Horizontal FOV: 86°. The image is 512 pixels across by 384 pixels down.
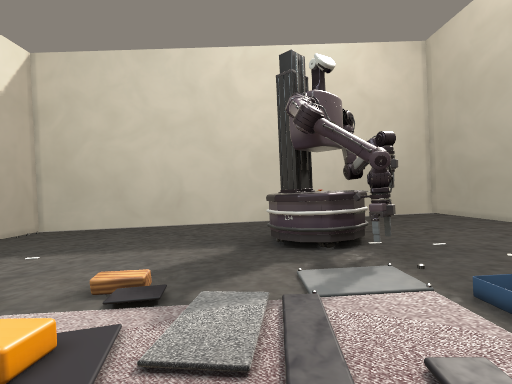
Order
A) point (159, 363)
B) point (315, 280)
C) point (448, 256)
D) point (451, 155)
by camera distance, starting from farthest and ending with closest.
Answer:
point (451, 155)
point (448, 256)
point (315, 280)
point (159, 363)

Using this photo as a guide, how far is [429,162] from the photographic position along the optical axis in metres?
2.580

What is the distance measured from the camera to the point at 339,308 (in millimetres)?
619

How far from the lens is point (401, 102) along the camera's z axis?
2.569 metres

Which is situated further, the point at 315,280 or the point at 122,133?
the point at 122,133

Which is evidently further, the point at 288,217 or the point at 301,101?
the point at 288,217

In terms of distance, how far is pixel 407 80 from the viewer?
2569 millimetres

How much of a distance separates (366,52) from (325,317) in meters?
2.686

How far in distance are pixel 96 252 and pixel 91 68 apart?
6.199ft

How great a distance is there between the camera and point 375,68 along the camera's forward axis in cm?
256.0

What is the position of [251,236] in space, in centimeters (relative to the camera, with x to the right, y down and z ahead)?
(-2.8, 27.5, 170.8)

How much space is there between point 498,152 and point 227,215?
2.072 meters

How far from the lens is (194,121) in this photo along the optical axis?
2516 millimetres

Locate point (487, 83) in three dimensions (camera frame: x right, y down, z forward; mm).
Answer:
(1622, -760, 1938)

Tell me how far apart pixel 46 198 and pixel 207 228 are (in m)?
1.546

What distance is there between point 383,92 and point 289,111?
1.808m

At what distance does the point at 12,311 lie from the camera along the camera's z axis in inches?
28.19

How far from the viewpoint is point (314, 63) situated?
55.72 inches

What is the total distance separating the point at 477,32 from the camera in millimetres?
2001

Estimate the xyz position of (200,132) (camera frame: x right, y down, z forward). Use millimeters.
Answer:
(-505, -542, 2518)

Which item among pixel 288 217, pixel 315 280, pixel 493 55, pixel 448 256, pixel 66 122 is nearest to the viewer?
pixel 315 280

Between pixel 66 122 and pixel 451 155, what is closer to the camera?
pixel 451 155

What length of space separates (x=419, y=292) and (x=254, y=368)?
488mm
